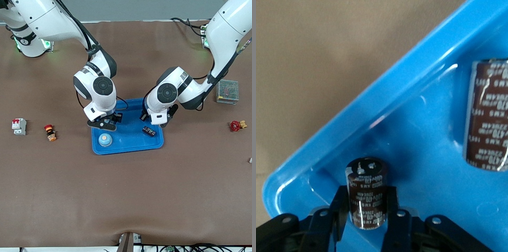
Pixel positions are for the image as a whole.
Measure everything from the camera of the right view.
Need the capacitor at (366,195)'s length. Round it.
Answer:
2 inches
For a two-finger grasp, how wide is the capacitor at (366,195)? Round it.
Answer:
1 inch
